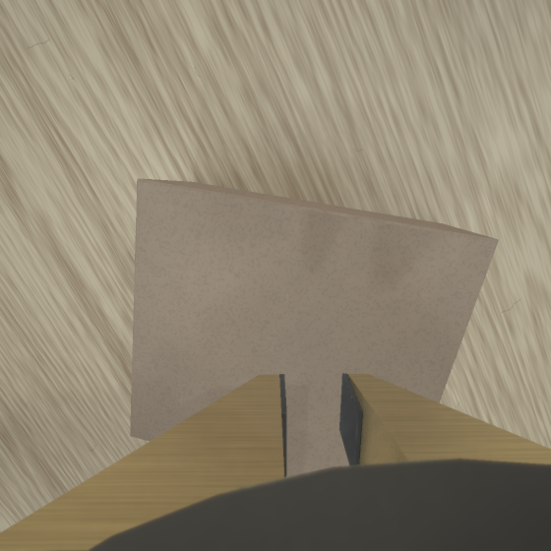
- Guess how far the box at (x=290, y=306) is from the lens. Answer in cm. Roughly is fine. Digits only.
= 10
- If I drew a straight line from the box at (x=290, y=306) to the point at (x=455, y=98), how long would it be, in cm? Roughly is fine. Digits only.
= 10
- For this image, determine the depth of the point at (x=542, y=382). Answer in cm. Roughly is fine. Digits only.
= 14
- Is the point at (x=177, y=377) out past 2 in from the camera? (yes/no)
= yes
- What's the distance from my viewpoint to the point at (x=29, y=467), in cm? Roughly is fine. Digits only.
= 20
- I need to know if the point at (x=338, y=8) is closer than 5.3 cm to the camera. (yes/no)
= no
